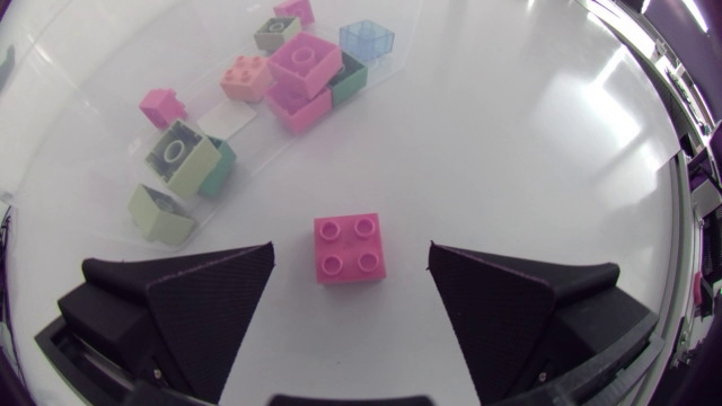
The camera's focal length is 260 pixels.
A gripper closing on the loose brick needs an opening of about 3cm.
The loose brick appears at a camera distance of 11cm.
